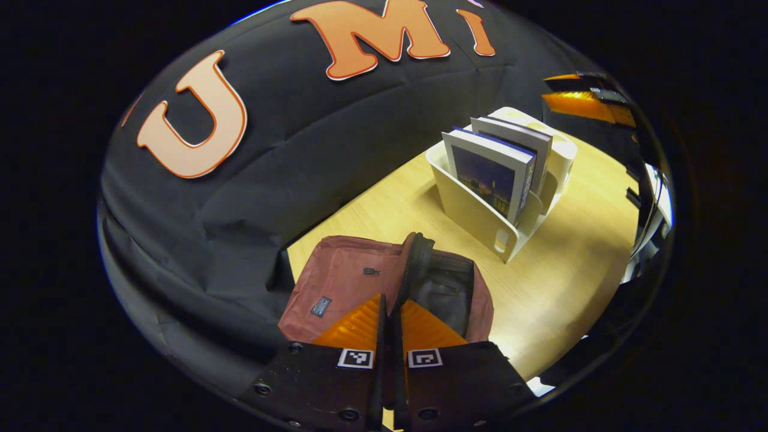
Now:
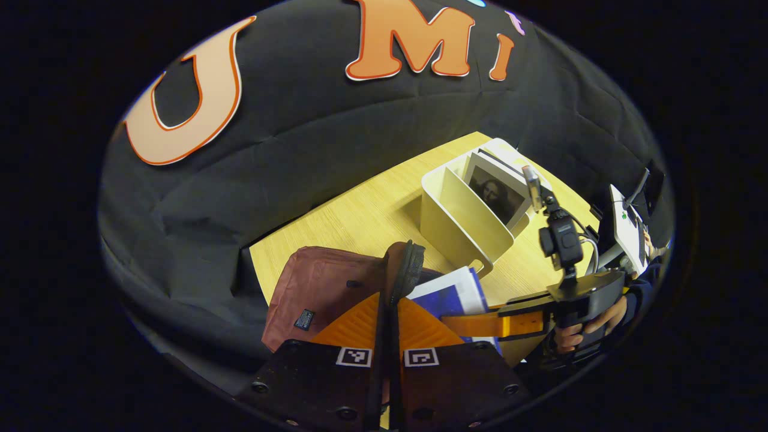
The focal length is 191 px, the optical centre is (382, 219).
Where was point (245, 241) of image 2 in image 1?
[282, 242]
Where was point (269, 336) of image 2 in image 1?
[286, 321]
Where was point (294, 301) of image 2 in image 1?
[315, 288]
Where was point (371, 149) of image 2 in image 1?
[383, 140]
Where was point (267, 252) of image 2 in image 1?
[302, 250]
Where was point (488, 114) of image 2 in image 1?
[499, 91]
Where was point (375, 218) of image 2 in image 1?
[400, 206]
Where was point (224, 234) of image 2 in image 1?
[261, 236]
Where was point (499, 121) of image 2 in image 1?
[514, 96]
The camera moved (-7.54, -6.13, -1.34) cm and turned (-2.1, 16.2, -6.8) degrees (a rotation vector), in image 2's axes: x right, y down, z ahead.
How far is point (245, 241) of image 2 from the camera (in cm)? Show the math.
Match in image 1: (282, 242)
Lens distortion: too large to triangulate
Estimated depth: about 48.1 cm
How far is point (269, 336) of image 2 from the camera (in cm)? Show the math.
Match in image 1: (286, 321)
Lens distortion: too large to triangulate
Estimated depth: about 25.0 cm
